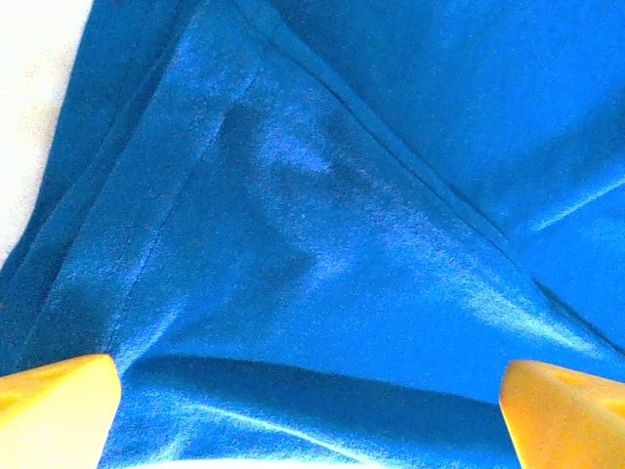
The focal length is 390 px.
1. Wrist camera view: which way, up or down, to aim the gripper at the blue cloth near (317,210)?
up
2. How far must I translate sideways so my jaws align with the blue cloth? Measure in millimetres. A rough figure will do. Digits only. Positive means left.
-3
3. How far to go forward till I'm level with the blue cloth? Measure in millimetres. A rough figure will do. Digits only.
49
